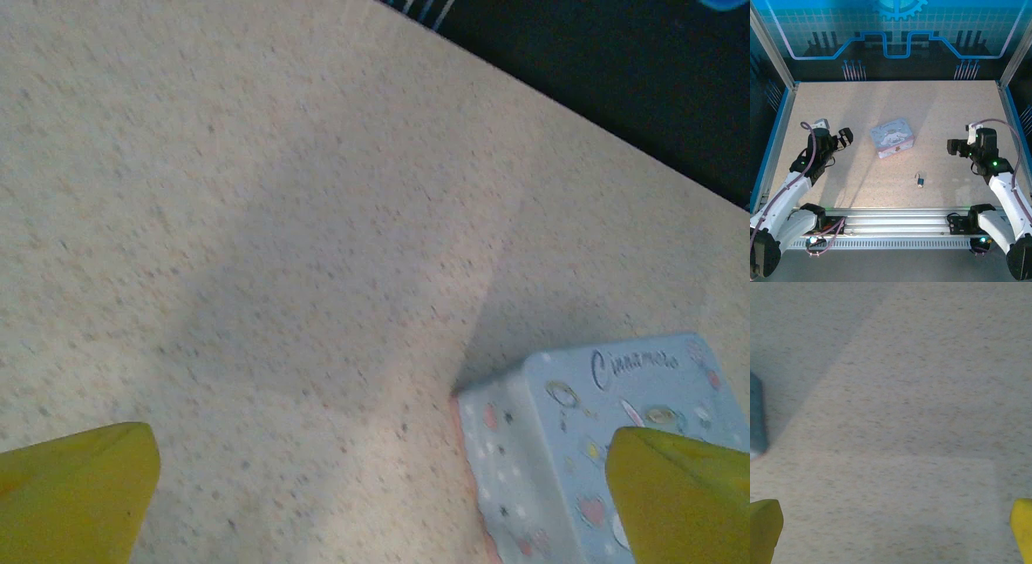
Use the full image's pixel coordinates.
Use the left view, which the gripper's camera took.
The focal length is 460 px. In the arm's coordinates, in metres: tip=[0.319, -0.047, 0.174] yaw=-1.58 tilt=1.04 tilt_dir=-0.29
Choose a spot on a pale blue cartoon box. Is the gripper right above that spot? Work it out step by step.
Pale blue cartoon box: at (587, 435)
Going straight down, the gripper lands at: (235, 496)
Offset right in the image ≈ 0.160 m
Offset up in the image ≈ 0.031 m
Image right, in the arm's axes = (cos(yaw), sin(yaw)) = (cos(-1.58), sin(-1.58)) = (-0.009, -1.000)
Image up, in the arm's axes = (-sin(yaw), cos(yaw)) = (1.000, -0.009)
Move = offset right × image right + offset up × image up = 0.160 × (-0.009, -1.000) + 0.031 × (1.000, -0.009) = (0.030, -0.160) m
Goal = tip + move = (0.319, -0.047) + (0.030, -0.160) = (0.349, -0.207) m
Distance to move = √(0.030² + (-0.160)²) = 0.163 m
Lined up (within 0.02 m)? 0.163 ≥ 0.02, so no
